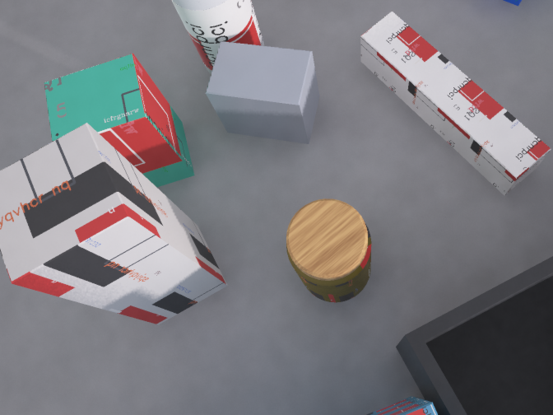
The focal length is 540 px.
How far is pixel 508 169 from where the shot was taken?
0.44m

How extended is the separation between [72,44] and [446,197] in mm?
434

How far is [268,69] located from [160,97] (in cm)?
10.2

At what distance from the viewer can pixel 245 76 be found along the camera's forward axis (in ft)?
1.51

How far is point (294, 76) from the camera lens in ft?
1.49

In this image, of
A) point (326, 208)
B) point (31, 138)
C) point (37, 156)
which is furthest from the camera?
point (31, 138)

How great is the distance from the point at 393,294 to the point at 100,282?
246 mm

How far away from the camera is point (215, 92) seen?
1.514 ft

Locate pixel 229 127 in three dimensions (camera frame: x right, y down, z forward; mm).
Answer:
(-46, -78, 523)

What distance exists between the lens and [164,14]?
59.6cm

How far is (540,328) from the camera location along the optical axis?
433 millimetres

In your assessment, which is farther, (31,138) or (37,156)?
(31,138)

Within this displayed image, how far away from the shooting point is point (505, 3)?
20.98 inches

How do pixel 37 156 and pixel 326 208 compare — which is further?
pixel 326 208

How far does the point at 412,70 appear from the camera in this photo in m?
0.48

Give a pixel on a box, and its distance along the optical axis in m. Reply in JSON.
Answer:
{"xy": [97, 231], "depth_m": 0.288}

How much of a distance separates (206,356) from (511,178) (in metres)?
0.30

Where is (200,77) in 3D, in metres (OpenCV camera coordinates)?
(-0.079, -0.135, 0.563)
